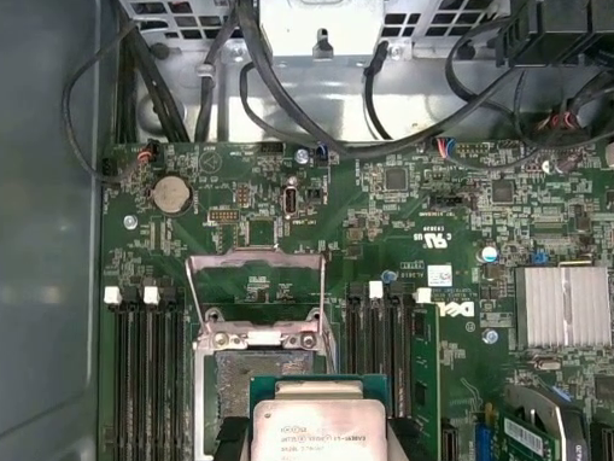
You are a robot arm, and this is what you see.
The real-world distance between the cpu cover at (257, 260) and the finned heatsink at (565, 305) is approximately 16.1 centimetres.
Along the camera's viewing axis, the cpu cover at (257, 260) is 25.1 centimetres out.
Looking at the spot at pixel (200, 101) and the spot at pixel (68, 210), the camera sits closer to the spot at pixel (68, 210).
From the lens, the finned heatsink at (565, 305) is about 24.9 centimetres away.
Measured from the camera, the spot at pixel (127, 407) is 24.8 centimetres away.
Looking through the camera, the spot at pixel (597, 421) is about 25.3 centimetres away.
